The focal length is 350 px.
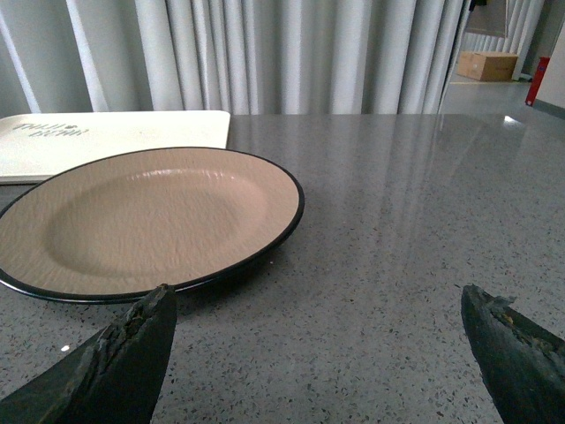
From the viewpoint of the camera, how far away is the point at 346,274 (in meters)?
0.271

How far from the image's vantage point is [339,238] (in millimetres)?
314

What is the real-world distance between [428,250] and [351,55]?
463 millimetres

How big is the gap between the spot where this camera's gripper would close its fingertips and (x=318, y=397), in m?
0.111

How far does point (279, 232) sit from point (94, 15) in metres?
0.574

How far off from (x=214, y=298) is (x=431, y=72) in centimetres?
62.0

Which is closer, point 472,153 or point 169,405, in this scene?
point 169,405

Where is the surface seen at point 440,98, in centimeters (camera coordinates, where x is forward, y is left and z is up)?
(67.9, -30.8, 22.9)

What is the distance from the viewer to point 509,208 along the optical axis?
0.365 meters

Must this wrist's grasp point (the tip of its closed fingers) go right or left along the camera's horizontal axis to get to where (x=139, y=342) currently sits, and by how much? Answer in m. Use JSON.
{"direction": "left", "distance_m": 0.040}

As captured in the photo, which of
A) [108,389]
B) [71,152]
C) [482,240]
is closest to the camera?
[108,389]

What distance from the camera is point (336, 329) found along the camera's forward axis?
223mm

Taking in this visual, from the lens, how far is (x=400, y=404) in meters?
0.180

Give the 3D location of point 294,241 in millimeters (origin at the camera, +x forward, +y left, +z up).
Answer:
(308, -10, -22)

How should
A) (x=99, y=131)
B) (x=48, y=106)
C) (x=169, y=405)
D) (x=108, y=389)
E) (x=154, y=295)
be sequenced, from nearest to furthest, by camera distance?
1. (x=108, y=389)
2. (x=154, y=295)
3. (x=169, y=405)
4. (x=99, y=131)
5. (x=48, y=106)

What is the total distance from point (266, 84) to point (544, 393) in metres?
0.655

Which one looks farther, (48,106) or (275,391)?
(48,106)

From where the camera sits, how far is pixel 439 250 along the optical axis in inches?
11.80

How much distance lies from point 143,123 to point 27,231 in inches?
15.60

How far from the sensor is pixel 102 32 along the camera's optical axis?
0.592 metres

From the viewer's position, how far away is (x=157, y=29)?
582 millimetres

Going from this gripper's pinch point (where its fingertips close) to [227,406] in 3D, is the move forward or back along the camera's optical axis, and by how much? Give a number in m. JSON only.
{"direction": "forward", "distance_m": 0.078}

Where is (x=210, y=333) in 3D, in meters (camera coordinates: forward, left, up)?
(0.219, 0.045, -0.073)

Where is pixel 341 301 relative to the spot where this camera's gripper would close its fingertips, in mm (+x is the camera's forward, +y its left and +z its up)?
(144, -33, -37)

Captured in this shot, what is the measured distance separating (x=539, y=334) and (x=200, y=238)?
0.759ft

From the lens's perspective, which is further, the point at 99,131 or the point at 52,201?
the point at 99,131

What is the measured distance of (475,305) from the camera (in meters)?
0.092
